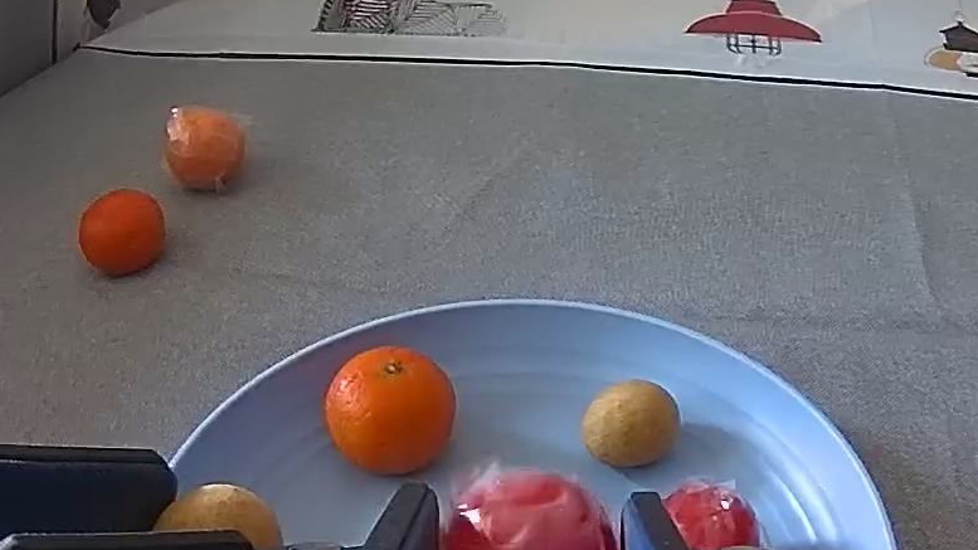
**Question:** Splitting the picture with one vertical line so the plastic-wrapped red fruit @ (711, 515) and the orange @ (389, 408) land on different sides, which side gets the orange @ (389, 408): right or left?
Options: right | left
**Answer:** left

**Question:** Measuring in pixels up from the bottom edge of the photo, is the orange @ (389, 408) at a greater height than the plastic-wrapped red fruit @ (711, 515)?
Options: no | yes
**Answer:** yes

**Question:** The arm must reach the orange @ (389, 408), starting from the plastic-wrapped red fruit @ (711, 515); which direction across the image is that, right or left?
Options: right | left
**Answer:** left

